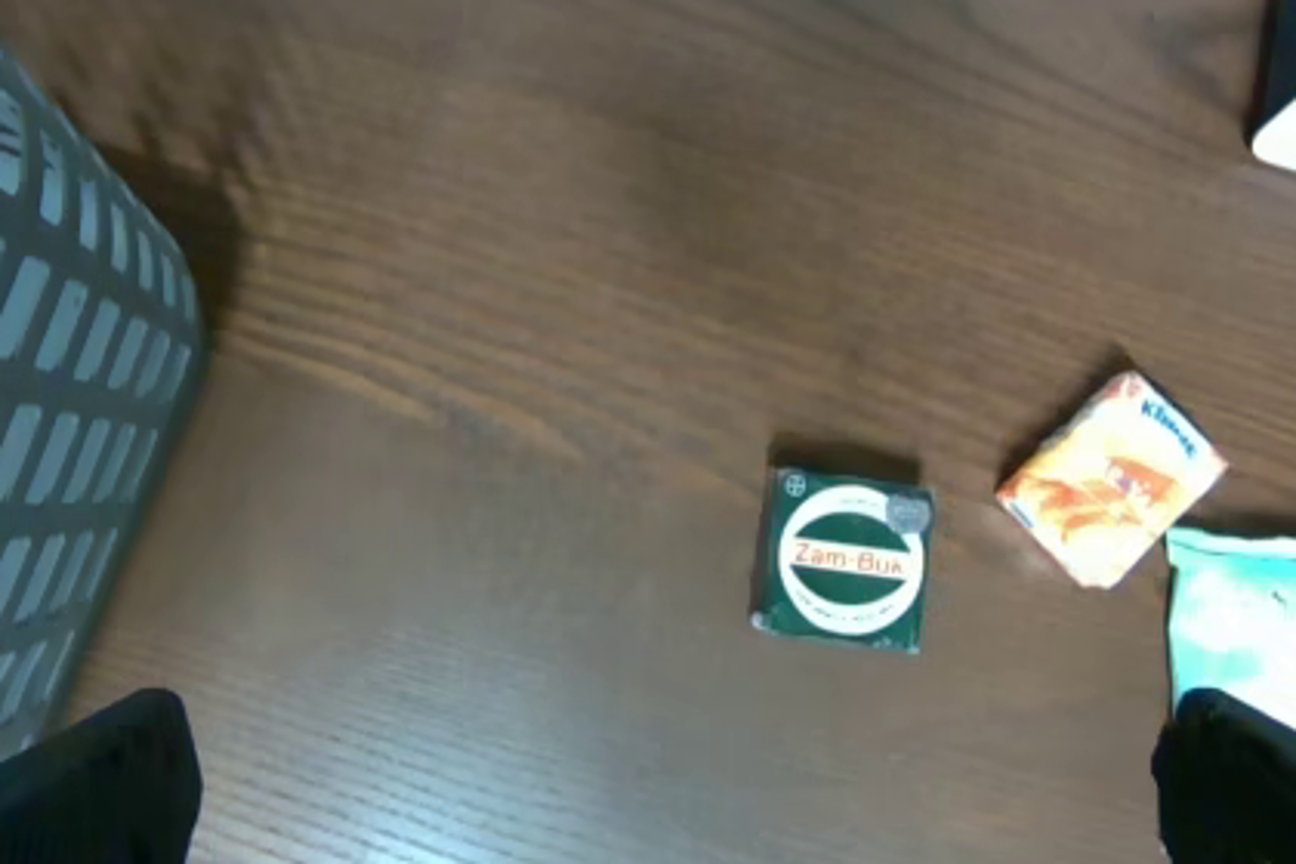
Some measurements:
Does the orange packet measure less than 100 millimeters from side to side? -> yes
